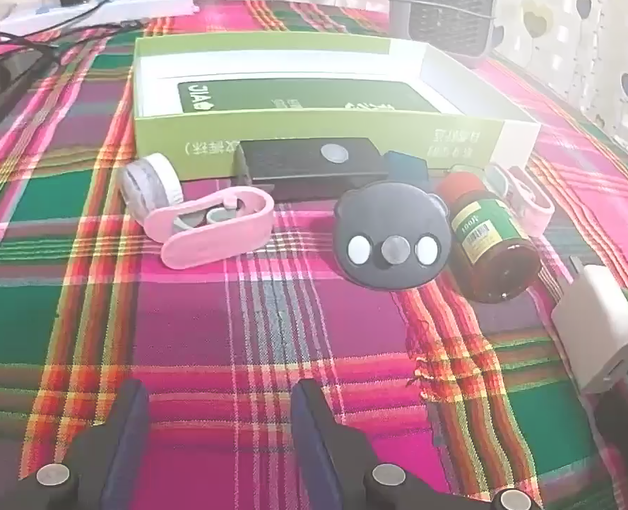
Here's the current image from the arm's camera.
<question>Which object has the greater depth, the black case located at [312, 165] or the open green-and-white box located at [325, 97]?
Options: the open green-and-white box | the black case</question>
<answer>the open green-and-white box</answer>
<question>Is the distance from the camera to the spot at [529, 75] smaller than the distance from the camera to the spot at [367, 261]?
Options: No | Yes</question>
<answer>No</answer>
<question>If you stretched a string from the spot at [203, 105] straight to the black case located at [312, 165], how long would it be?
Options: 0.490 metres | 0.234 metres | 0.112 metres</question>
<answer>0.112 metres</answer>
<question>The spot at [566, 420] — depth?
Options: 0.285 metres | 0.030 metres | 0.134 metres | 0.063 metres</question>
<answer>0.134 metres</answer>
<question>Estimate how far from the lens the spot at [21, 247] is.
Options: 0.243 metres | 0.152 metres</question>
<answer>0.152 metres</answer>
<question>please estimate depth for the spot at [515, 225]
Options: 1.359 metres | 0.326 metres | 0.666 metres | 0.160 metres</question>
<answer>0.160 metres</answer>
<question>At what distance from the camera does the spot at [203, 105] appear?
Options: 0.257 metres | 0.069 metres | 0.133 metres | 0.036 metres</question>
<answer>0.257 metres</answer>
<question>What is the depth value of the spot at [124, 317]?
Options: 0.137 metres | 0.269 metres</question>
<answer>0.137 metres</answer>
